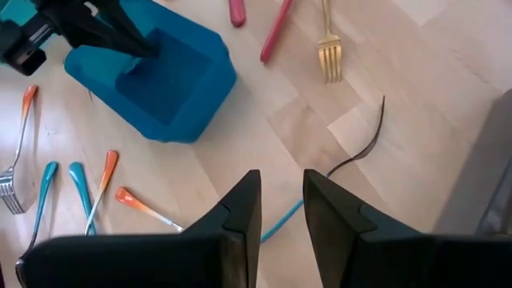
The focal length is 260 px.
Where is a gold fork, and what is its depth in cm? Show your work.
Pixel: (330, 43)
Edges: (319, 41), (340, 41)
Span in pixels = 340 - 319 = 21 px
Real span ≈ 2.2 cm
Depth = focal length · real span / span in pixels = 260 · 2.2 / 21 = 27.2 cm
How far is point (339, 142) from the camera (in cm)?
26.9
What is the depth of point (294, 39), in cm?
30.8
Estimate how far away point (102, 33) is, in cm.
26.0
